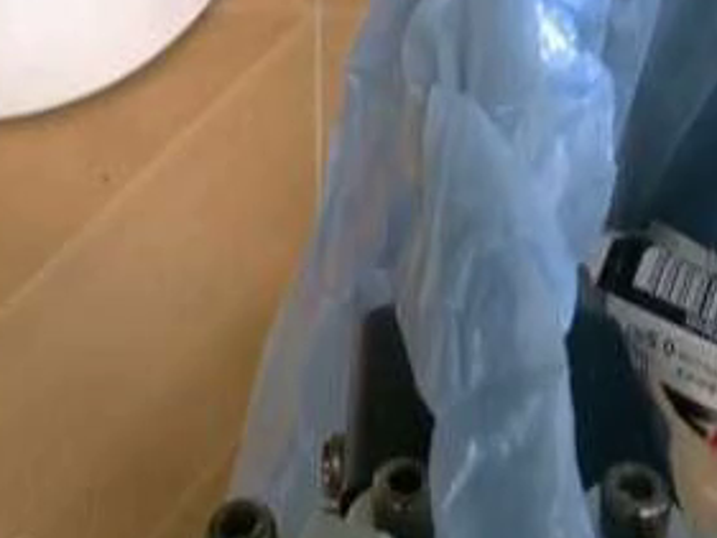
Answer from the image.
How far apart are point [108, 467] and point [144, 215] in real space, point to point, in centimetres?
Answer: roughly 12.0 centimetres
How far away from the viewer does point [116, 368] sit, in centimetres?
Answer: Maybe 46.6 centimetres.
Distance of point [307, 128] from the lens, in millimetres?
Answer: The camera is 536 millimetres from point [307, 128].
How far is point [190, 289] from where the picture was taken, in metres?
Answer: About 0.488 metres.
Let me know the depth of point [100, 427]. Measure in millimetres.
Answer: 453 millimetres.
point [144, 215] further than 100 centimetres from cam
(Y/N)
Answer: N
